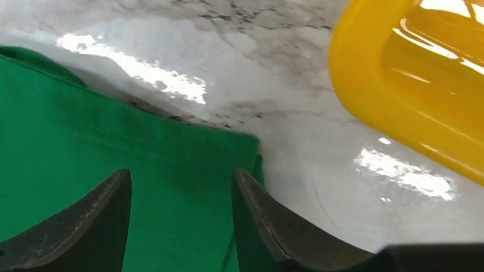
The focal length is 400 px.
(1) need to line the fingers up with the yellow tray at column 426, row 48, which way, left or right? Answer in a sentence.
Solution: To center on the yellow tray at column 426, row 48, the arm must translate right.
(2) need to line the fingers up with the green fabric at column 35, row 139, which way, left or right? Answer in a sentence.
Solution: To center on the green fabric at column 35, row 139, the arm must translate left.
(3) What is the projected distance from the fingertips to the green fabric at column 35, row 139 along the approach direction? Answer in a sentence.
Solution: Ignoring sideways offset, the green fabric at column 35, row 139 is ahead of the fingertips along the gripper's pointing direction by 4cm.
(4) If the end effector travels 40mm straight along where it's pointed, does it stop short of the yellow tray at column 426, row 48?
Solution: no
